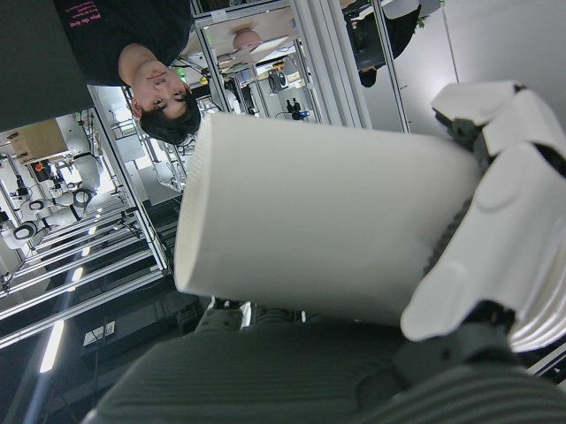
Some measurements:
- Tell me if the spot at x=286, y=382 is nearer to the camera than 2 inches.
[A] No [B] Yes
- A
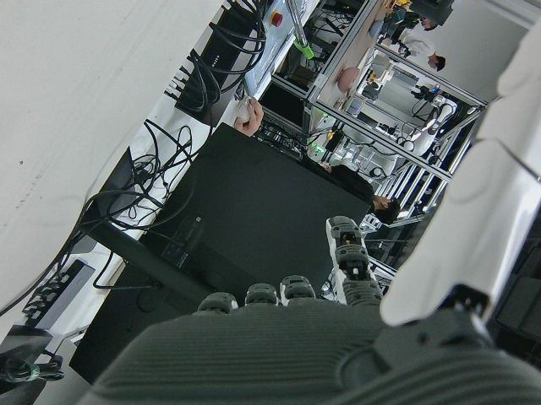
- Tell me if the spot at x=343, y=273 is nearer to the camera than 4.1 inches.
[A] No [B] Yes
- A
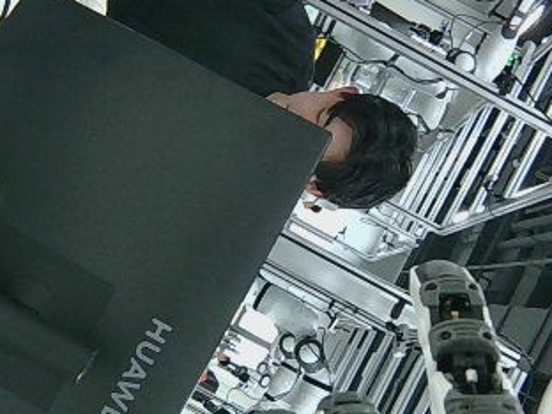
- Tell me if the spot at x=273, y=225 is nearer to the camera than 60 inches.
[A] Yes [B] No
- A
